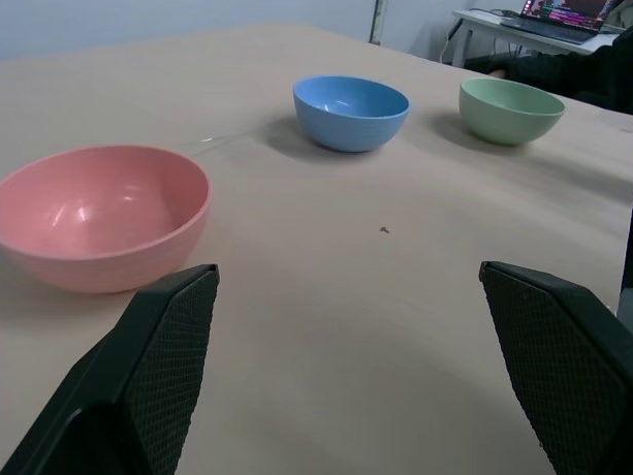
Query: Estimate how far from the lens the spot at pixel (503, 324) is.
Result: 9.3 cm
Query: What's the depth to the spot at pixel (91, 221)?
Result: 29.6 cm
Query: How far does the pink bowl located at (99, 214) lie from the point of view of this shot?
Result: 30.1 cm
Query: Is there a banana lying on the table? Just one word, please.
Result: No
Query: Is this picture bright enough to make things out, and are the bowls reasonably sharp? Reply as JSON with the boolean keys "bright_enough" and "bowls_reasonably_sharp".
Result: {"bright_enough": true, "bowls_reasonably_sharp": true}
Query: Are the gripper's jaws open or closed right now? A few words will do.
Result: Open, with jaws wide apart
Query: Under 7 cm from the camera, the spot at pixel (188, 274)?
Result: no
